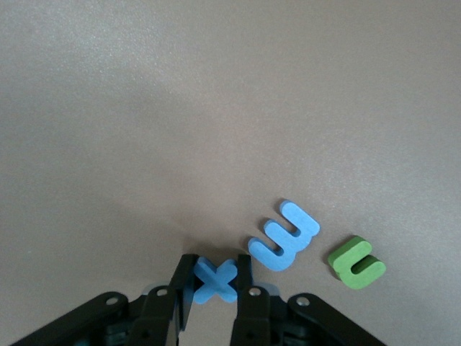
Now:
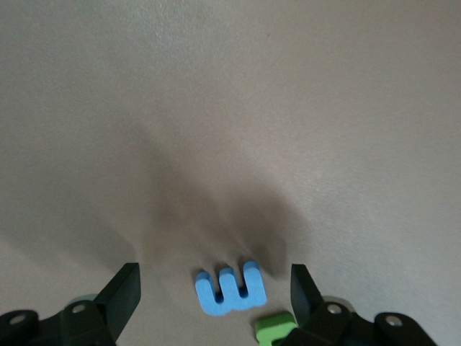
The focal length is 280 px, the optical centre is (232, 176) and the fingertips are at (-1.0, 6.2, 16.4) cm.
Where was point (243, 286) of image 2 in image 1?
[292, 227]
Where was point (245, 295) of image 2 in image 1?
[298, 233]
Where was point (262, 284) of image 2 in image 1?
[305, 213]
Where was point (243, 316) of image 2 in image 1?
[311, 253]
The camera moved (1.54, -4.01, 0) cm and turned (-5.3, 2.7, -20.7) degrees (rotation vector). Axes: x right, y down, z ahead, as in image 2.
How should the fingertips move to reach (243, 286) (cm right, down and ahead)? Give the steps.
Match in image 1: (292, 227)
Lens distortion: small
Corrected for the turn = (292, 227) rotated by (5.3, -2.7, 20.7) degrees = (261, 216)
Shift in y = 216 - 286 = -70 px
Pixels from centre = 216 - 176 = 40 px
Depth = (focal length * move down - pixels from centre * move ahead) / shift = (280 * (-4.01) - 40 * 0) / (-70) = (-1122.8 - 0) / (-70) = -1122.8 / (-70) = 16.0 cm
Right of the camera = (x - centre x) * depth / focal length = (243 - 232) * 16.0 / 280 = 0.6 cm
Down from the camera = (y - centre y) * depth / focal length = (286 - 176) * 16.0 / 280 = 6.3 cm
Offset = (right, down, depth) - fingertips = (0.6, 6.3, 16.0) - (-1.0, 6.2, 16.4) = (1.6, 0.1, -0.4) cm
Between the fingers? yes
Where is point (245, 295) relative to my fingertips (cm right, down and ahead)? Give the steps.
Match in image 1: (298, 233)
Lens distortion: small
Corrected for the turn = (298, 233) rotated by (5.3, -2.7, 20.7) degrees = (264, 223)
Shift in y = 223 - 295 = -72 px
Pixels from centre = 223 - 176 = 47 px
Depth = (focal length * move down - pixels from centre * move ahead) / shift = (280 * (-4.01) - 47 * 0) / (-72) = (-1122.8 - 0) / (-72) = -1122.8 / (-72) = 15.6 cm
Right of the camera = (x - centre x) * depth / focal length = (245 - 232) * 15.6 / 280 = 0.7 cm
Down from the camera = (y - centre y) * depth / focal length = (295 - 176) * 15.6 / 280 = 6.6 cm
Offset = (right, down, depth) - fingertips = (0.7, 6.6, 15.6) - (-1.0, 6.2, 16.4) = (1.7, 0.4, -0.8) cm
Between the fingers? yes
